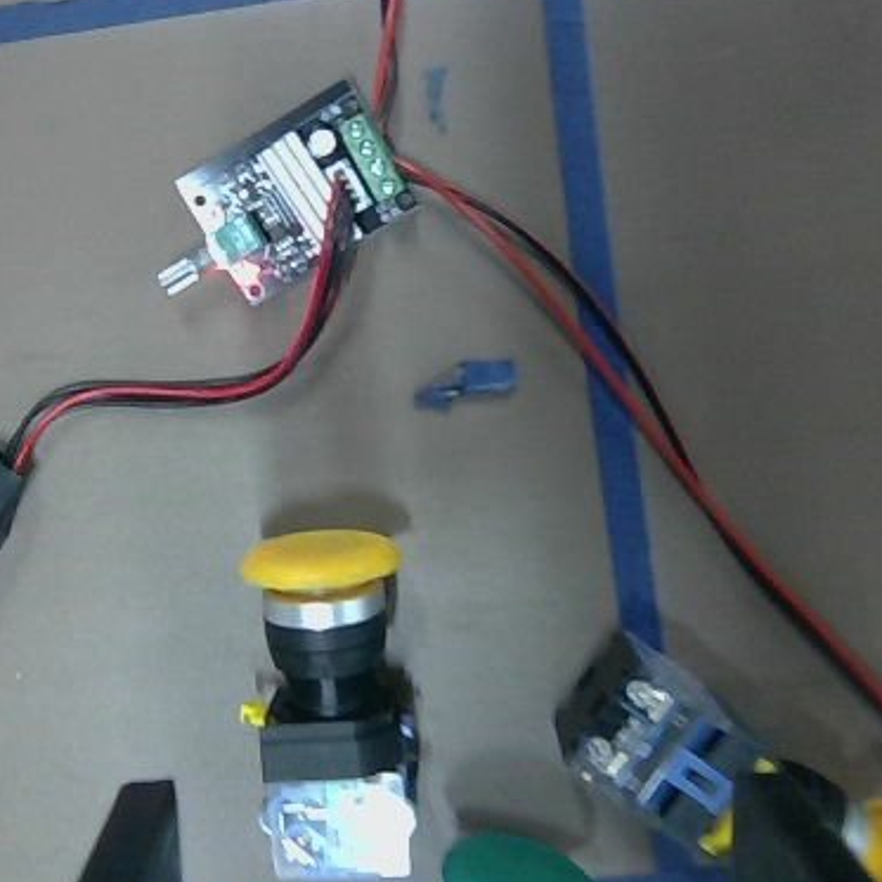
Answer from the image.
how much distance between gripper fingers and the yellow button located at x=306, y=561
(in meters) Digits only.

0.097

